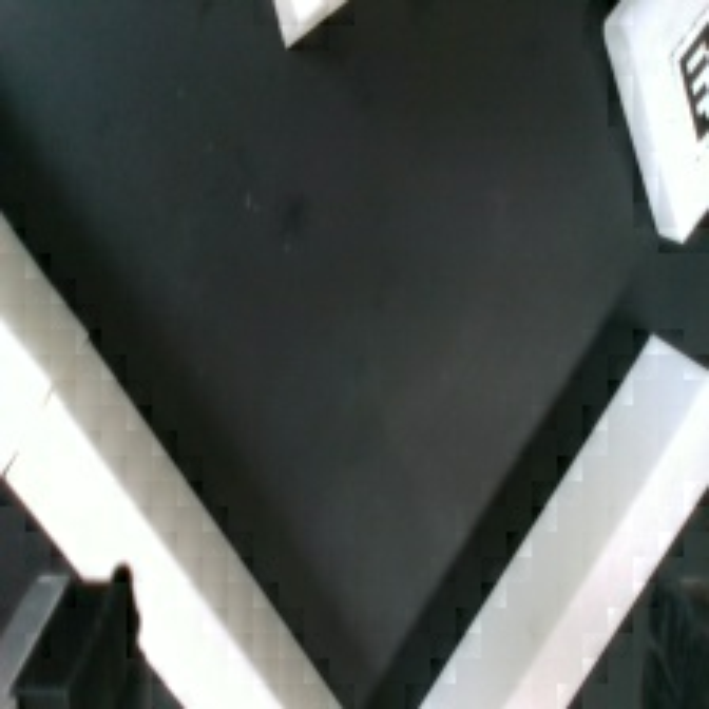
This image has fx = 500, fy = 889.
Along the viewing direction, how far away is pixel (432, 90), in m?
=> Depth: 0.173 metres.
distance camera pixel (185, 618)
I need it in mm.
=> 151 millimetres, roughly.
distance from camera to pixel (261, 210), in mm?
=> 168 millimetres or so.
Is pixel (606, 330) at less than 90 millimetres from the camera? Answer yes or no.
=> no
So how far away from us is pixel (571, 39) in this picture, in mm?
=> The depth is 180 millimetres.
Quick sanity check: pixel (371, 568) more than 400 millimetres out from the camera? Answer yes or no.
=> no
